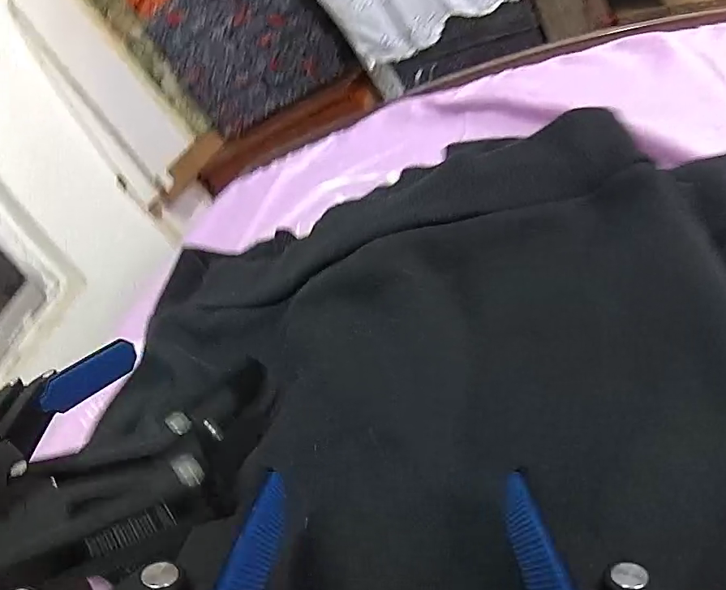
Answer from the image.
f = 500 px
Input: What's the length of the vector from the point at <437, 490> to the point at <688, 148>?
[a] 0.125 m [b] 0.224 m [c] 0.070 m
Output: b
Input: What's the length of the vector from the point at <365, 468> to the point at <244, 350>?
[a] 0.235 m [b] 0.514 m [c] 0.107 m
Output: c
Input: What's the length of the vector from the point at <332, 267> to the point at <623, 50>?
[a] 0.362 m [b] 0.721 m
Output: a
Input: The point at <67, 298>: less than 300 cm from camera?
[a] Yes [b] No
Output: a
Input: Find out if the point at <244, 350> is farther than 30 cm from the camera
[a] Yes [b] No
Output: b
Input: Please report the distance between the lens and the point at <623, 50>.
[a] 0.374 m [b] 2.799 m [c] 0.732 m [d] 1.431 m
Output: a
